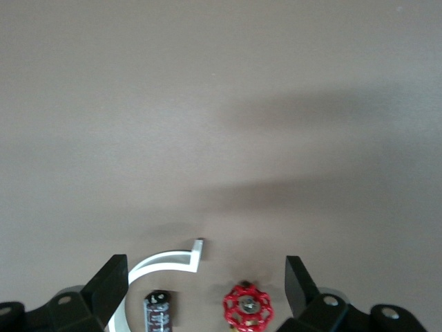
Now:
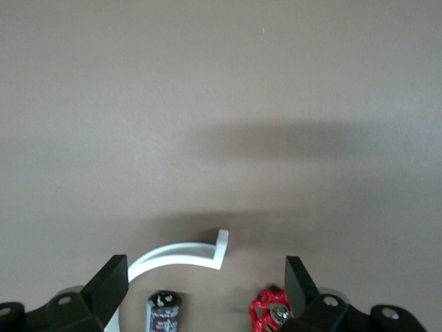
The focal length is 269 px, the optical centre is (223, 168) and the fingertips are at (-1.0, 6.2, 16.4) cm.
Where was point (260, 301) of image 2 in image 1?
[231, 295]
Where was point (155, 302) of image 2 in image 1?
[150, 300]
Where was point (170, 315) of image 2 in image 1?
[162, 310]
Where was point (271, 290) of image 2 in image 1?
[242, 285]
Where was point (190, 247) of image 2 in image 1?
[174, 255]
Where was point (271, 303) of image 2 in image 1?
[241, 296]
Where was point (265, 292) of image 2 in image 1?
[236, 288]
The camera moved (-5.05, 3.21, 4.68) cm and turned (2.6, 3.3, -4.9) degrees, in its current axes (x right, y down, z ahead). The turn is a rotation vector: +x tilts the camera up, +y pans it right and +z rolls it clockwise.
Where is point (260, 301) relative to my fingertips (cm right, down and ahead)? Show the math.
Same point in image 1: (231, 295)
Lens distortion: small
Corrected for the turn = (231, 295) rotated by (-2.6, -3.3, 4.9) degrees = (204, 310)
Shift in x = 204 - 260 = -56 px
Pixels from centre = 204 - 223 = -19 px
Depth = (focal length * move right - pixels from centre * move ahead) / shift = (269 * (-5.05) - (-19) * 4.68) / (-56) = (-1358.45 - (-88.92)) / (-56) = -1269.53 / (-56) = 22.7 cm
Right of the camera = (x - centre x) * depth / focal length = (260 - 223) * 22.7 / 269 = 3.1 cm
Down from the camera = (y - centre y) * depth / focal length = (301 - 168) * 22.7 / 269 = 11.2 cm
From the fingertips = (right, down, depth) - fingertips = (3.1, 11.2, 22.7) - (-1.0, 6.2, 16.4) = (4.1, 5.0, 6.3) cm
Between the fingers? no
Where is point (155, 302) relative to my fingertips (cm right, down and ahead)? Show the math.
Same point in image 1: (150, 300)
Lens distortion: small
Corrected for the turn = (150, 300) rotated by (-2.6, -3.3, 4.9) degrees = (119, 310)
Shift in x = 119 - 155 = -36 px
Pixels from centre = 119 - 223 = -104 px
Depth = (focal length * move right - pixels from centre * move ahead) / shift = (269 * (-5.05) - (-104) * 4.68) / (-36) = (-1358.45 - (-486.72)) / (-36) = -871.73 / (-36) = 24.2 cm
Right of the camera = (x - centre x) * depth / focal length = (155 - 223) * 24.2 / 269 = -6.1 cm
Down from the camera = (y - centre y) * depth / focal length = (302 - 168) * 24.2 / 269 = 12.1 cm
From the fingertips = (right, down, depth) - fingertips = (-6.1, 12.1, 24.2) - (-1.0, 6.2, 16.4) = (-5.1, 5.9, 7.8) cm
Between the fingers? no
